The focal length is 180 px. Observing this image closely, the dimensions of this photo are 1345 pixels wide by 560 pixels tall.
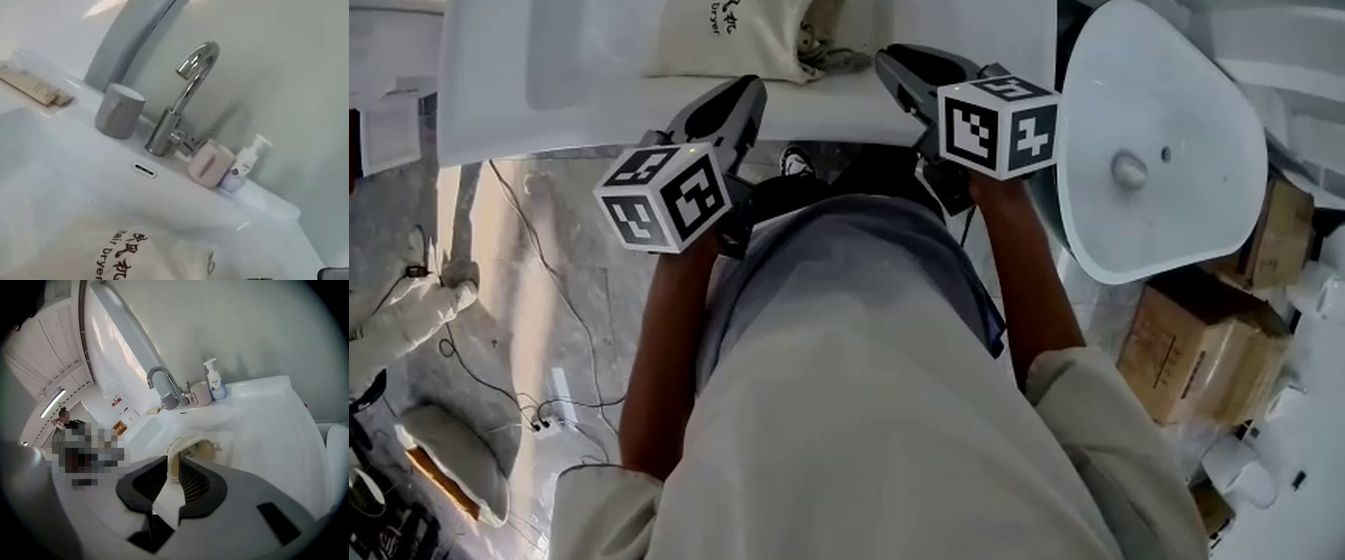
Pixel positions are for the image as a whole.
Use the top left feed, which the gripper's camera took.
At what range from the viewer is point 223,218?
41.3cm

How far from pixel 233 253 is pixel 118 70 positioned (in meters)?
0.62

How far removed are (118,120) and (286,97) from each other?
0.51 m

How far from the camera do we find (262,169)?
0.61m

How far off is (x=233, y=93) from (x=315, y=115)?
313mm

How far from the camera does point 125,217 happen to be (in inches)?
16.32

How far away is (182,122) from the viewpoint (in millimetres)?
625

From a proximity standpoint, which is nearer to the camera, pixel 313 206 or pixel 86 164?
pixel 86 164

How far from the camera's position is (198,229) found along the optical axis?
42.0 centimetres

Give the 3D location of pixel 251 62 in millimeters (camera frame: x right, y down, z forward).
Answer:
(220, -257, 552)

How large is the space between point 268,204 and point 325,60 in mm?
552

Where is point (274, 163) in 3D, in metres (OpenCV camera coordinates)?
(0.358, 0.073, 0.601)

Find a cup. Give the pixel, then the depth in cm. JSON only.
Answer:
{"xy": [119, 109], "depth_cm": 39.7}

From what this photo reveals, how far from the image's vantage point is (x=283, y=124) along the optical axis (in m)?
0.57

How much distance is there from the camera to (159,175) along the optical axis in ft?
1.37

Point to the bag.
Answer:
[101, 264]

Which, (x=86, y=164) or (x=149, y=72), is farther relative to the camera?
(x=149, y=72)

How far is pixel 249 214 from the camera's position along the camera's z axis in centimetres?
43.4
